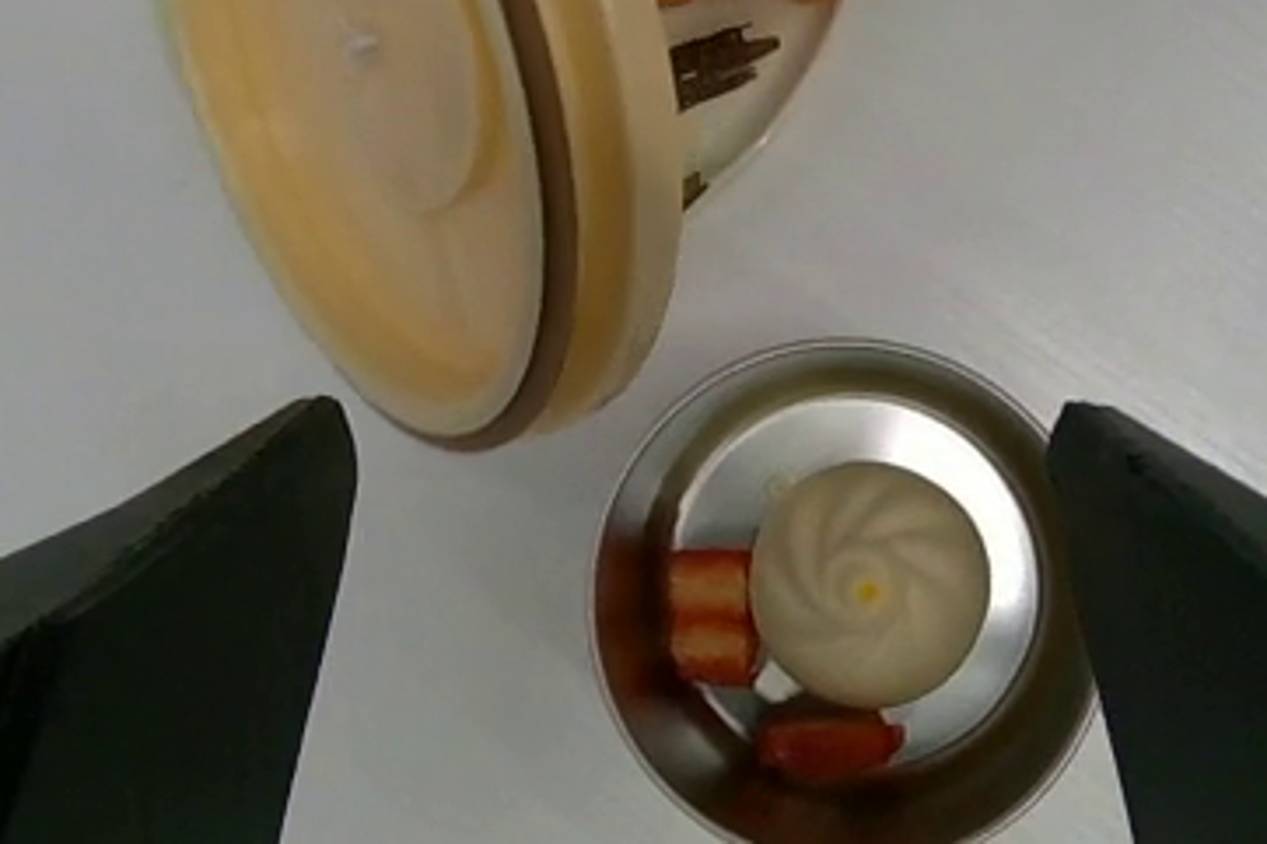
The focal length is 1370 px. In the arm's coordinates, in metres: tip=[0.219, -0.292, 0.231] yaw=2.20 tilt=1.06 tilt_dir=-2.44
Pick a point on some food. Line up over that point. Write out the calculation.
Food: pixel (869, 579)
Going straight down, the gripper lands at: (816, 494)
Error right in the picture ≈ 0.013 m
Error up in the picture ≈ -0.019 m
Picture right, in the arm's axes = (cos(yaw), sin(yaw)) = (cos(2.20), sin(2.20)) = (-0.589, 0.808)
Picture up, in the arm's axes = (-sin(yaw), cos(yaw)) = (-0.808, -0.589)
Move = error right × picture right + error up × picture up = 0.013 × (-0.589, 0.808) + (-0.019) × (-0.808, -0.589) = (0.008, 0.022) m
Goal = tip + move = (0.219, -0.292) + (0.008, 0.022) = (0.227, -0.270) m
Length of the move = √(0.008² + 0.022²) = 0.023 m
Lined up before moving (within 0.02 m)? 0.023 ≥ 0.02, so no
